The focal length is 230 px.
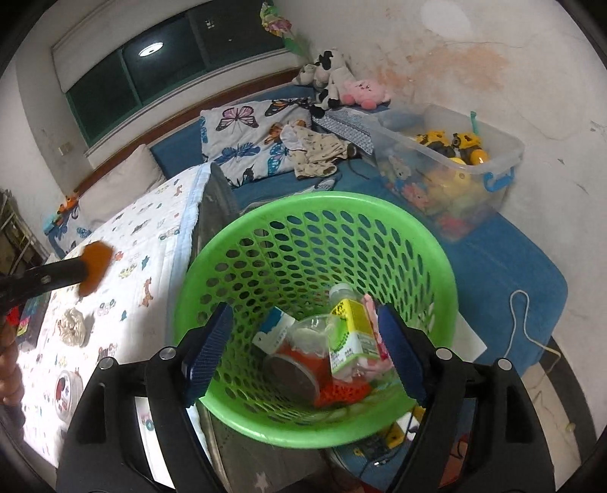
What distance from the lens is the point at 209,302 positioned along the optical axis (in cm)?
24.1

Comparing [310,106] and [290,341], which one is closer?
[290,341]

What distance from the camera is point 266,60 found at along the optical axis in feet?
4.780

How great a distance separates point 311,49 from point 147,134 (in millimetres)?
1259

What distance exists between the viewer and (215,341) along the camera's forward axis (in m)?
0.087

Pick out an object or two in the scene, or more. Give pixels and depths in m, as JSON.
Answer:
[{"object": "white printed blanket", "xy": [143, 235], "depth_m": 0.369}]

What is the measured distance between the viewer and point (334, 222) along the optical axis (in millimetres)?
302

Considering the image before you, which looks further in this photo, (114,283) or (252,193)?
(252,193)

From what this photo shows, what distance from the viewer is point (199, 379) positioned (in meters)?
0.068

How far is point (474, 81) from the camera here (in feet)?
1.371

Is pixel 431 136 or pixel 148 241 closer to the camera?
pixel 148 241

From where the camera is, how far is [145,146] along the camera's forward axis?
3.224 feet

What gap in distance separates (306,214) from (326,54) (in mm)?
1058

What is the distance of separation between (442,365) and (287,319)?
26.6 centimetres

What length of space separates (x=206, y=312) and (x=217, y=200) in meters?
0.332

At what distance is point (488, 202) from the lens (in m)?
0.472

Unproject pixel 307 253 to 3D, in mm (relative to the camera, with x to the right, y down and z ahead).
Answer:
(3, 12, 340)

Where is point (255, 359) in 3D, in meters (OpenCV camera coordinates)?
(-0.069, 0.158, 0.289)
